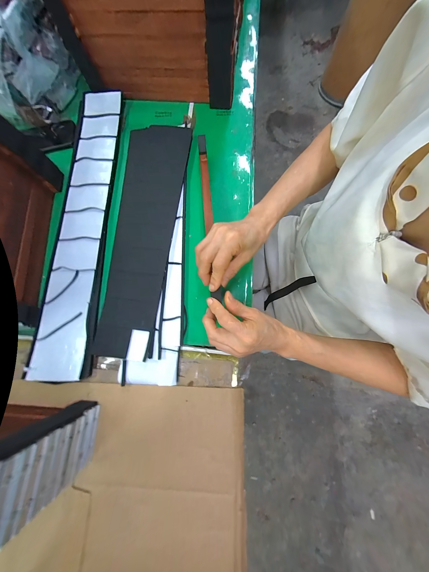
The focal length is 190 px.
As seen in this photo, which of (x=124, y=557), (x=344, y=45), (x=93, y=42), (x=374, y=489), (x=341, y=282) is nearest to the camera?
(x=341, y=282)

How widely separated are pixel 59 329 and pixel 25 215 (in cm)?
22.8

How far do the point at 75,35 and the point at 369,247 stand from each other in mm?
654

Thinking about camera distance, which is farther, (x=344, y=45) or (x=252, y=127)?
(x=344, y=45)

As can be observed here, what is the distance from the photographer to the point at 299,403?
2.951 ft

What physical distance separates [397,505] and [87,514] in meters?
1.232

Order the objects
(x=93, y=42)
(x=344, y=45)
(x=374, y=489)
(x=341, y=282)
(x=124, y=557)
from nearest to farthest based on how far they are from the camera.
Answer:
(x=341, y=282)
(x=124, y=557)
(x=93, y=42)
(x=374, y=489)
(x=344, y=45)

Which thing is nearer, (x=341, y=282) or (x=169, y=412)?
(x=341, y=282)

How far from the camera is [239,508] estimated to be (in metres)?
0.267

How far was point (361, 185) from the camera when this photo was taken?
185 millimetres

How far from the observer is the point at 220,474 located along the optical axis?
0.901ft

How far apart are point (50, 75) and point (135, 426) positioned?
0.735m

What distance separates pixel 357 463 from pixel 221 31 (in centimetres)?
148.0

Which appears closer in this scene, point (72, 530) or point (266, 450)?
point (72, 530)

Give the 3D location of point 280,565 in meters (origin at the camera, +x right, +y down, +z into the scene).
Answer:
(0.263, 1.120, 0.753)

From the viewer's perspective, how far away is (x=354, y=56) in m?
1.150

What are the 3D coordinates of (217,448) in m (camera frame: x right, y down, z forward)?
(0.004, 0.245, 0.283)

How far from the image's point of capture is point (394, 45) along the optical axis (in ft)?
0.497

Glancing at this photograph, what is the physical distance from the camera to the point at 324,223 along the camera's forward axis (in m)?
0.236

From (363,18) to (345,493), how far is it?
236.1cm

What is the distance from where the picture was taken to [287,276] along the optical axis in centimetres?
44.7

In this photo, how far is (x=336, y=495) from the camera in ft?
2.612

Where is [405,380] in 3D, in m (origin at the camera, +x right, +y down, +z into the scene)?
(0.234, 0.116, 0.230)
